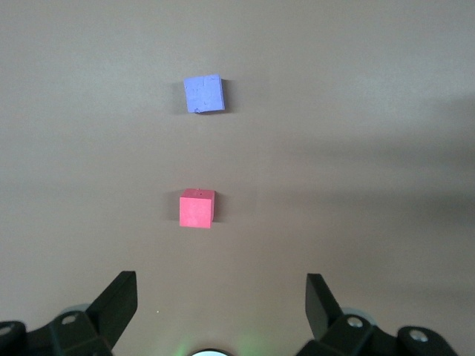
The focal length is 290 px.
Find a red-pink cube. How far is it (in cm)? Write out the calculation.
Position in the image: (197, 208)
Edges: (195, 227), (198, 189)
Apparent span = sqrt((198 - 195)^2 + (227 - 189)^2) = 38 px
True span ≈ 7.7 cm
Distance = focal length * true span / apparent span = 290 * 7.7 / 38 = 58.8 cm
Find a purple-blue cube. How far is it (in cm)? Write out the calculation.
Position in the image: (204, 94)
Edges: (185, 97), (224, 92)
Apparent span = sqrt((224 - 185)^2 + (97 - 92)^2) = 39 px
True span ≈ 6.7 cm
Distance = focal length * true span / apparent span = 290 * 6.7 / 39 = 49.8 cm
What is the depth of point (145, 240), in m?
0.624
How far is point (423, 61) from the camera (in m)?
0.530
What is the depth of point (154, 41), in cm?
52.9
